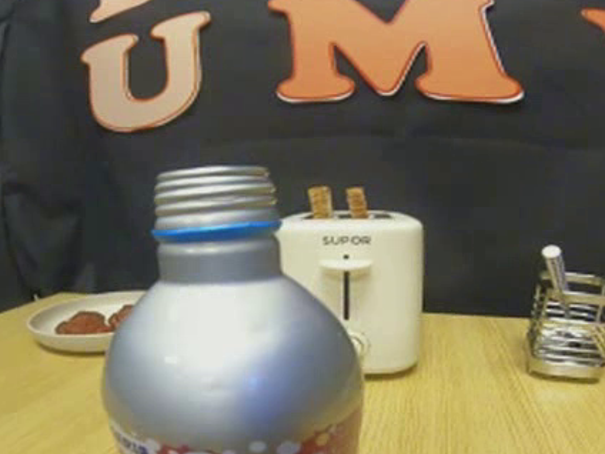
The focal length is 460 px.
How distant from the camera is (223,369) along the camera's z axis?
0.087m

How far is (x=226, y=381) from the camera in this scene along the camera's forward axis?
3.37 inches

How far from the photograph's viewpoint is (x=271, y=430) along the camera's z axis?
8.5cm

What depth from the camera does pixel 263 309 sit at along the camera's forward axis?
9.7 centimetres

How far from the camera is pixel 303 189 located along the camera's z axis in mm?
767

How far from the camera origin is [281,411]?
0.284 ft

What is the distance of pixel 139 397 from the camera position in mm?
87

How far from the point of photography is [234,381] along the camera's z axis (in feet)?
0.281

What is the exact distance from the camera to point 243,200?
10.1 centimetres
